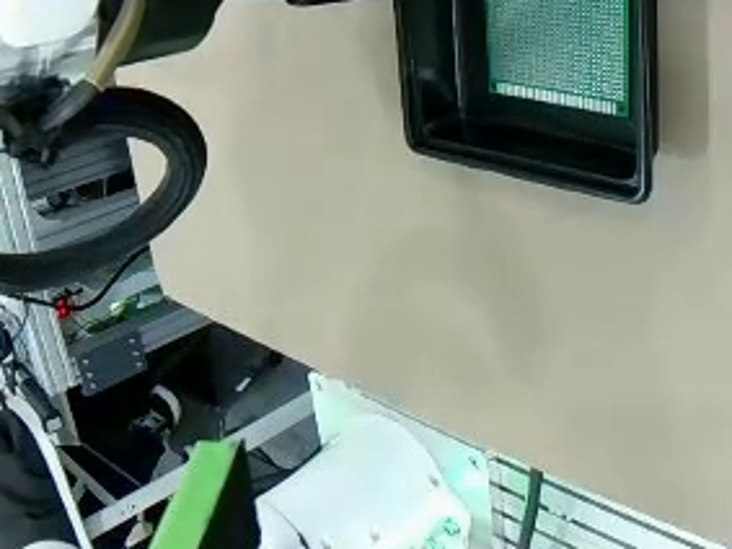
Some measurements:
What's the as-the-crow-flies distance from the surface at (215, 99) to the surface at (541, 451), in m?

0.324 m

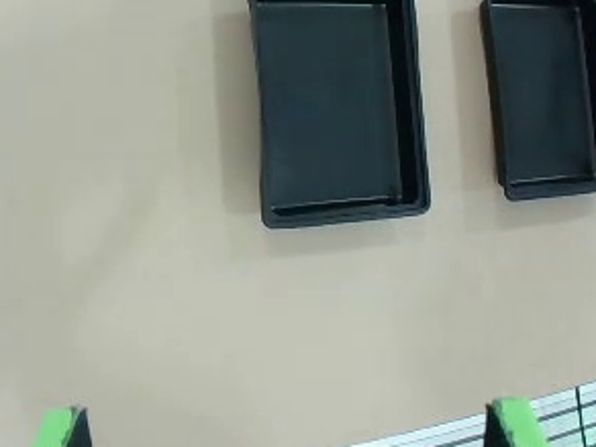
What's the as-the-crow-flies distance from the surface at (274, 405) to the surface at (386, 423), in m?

0.103 m

